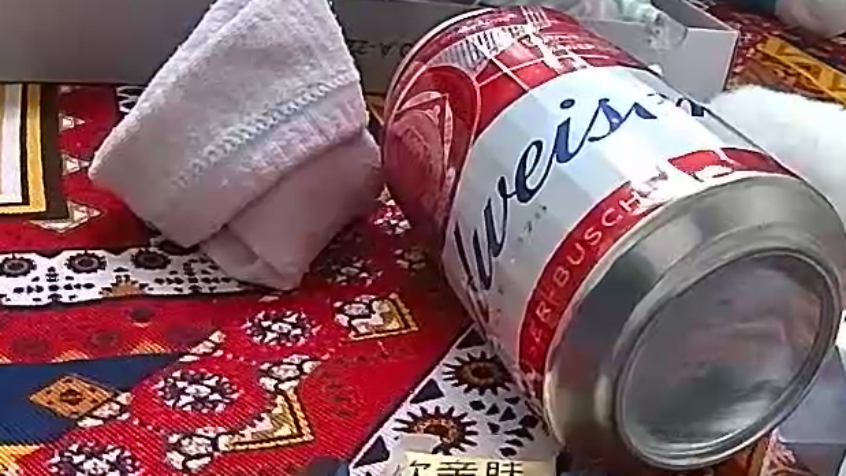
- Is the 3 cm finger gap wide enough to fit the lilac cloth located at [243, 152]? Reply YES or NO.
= NO
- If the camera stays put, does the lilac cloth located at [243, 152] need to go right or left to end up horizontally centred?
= right
